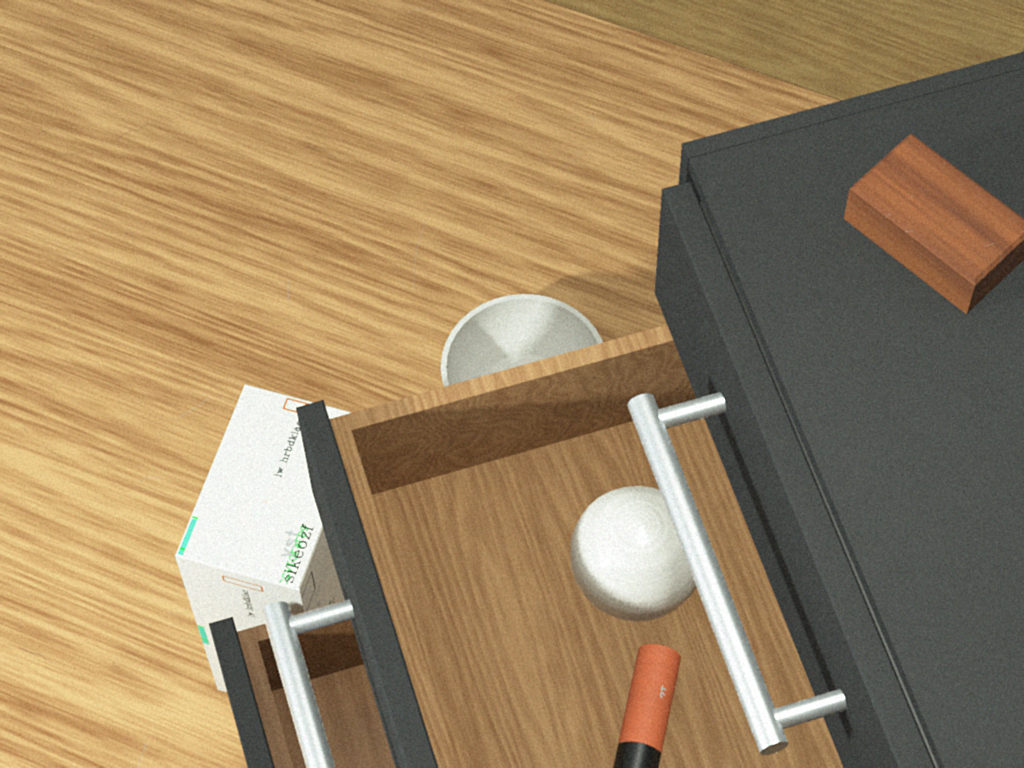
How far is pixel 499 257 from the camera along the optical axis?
1.462 meters

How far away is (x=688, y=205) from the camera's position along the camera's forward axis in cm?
94.3

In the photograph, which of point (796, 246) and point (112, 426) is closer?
point (796, 246)

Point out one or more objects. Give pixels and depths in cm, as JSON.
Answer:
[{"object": "block", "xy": [937, 223], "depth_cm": 89.9}]

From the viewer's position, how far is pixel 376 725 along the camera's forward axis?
121.2cm

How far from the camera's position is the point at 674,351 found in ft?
3.425

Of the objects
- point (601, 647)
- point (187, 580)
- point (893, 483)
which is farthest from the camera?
point (187, 580)

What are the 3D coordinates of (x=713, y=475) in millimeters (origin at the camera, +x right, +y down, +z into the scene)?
(89, 40, 1075)

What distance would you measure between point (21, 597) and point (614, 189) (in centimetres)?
42.9

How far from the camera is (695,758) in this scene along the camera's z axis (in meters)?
1.011

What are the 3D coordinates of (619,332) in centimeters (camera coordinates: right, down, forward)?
(6.3, -3.0, 143.6)

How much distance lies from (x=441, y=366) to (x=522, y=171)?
16.6 centimetres

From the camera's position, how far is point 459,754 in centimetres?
101.4

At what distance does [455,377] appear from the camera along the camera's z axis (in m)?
1.401

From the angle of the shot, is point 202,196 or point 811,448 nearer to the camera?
point 811,448

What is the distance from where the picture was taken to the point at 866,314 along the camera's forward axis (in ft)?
2.977

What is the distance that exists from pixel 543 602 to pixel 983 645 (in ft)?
0.828

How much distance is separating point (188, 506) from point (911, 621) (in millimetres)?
626
